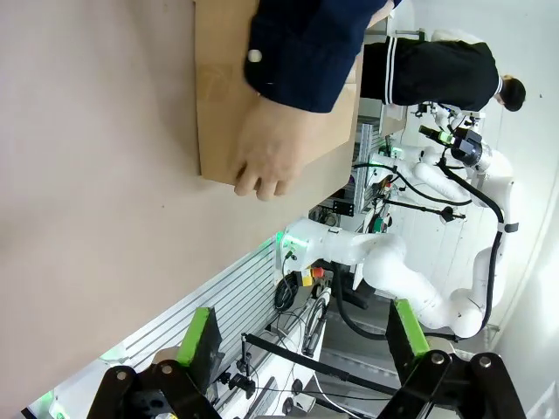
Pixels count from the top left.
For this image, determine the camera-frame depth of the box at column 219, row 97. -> I'd estimate 32.1 cm.
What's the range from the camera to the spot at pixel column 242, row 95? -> The spot at pixel column 242, row 95 sits about 30.2 cm away.
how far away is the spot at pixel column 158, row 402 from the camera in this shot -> Somewhere near 9.4 cm.
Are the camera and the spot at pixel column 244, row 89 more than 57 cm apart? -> no
